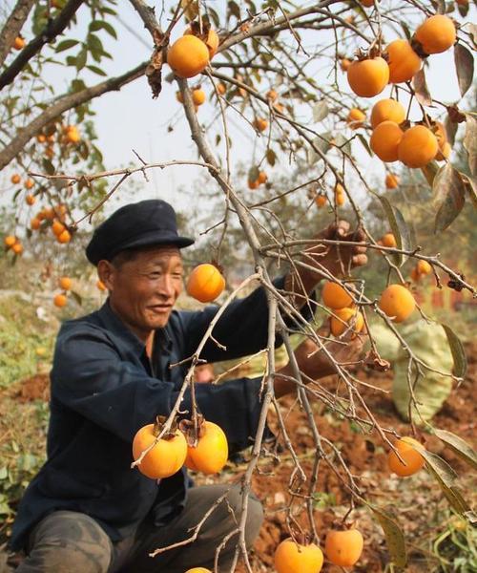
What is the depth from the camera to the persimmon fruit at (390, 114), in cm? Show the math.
Edges: (371, 113), (406, 113)
True size across the line of sight ~ 6.9 cm
Size in the image = 406 - 371 = 35 px
Focal length ~ 620 px
Distance from the camera = focal length * true size / size in the image = 620 * 6.9 / 35 = 122.2 cm
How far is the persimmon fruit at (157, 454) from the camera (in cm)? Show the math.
Edges: (154, 423), (154, 479)
True size across the line of sight ~ 7.7 cm
Size in the image = 479 - 423 = 56 px
Distance from the camera = focal length * true size / size in the image = 620 * 7.7 / 56 = 85.2 cm
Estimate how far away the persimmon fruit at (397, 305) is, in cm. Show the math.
Edges: (383, 290), (412, 315)
True size across the line of sight ~ 7.6 cm
Size in the image = sqrt((412 - 383)**2 + (315 - 290)**2) = 38 px
Distance from the camera = focal length * true size / size in the image = 620 * 7.6 / 38 = 124.0 cm
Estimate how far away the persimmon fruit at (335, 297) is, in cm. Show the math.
Edges: (321, 299), (353, 299)
True size across the line of sight ~ 6.9 cm
Size in the image = 353 - 321 = 32 px
Distance from the camera = focal length * true size / size in the image = 620 * 6.9 / 32 = 133.7 cm
